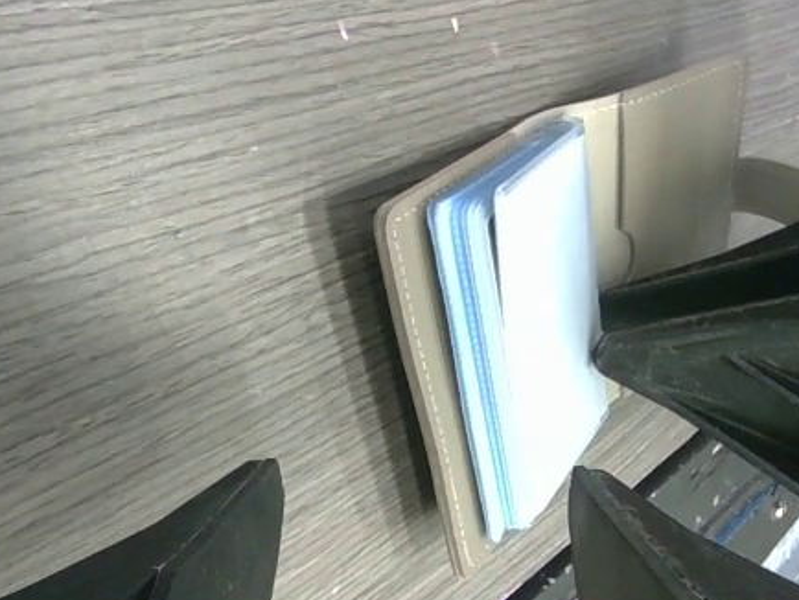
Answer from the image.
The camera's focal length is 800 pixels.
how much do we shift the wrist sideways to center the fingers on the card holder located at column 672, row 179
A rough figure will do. Right 3 in
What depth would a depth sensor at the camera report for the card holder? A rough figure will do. 11 in
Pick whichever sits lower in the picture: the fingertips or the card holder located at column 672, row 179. The fingertips
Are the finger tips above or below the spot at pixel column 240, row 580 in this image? Above
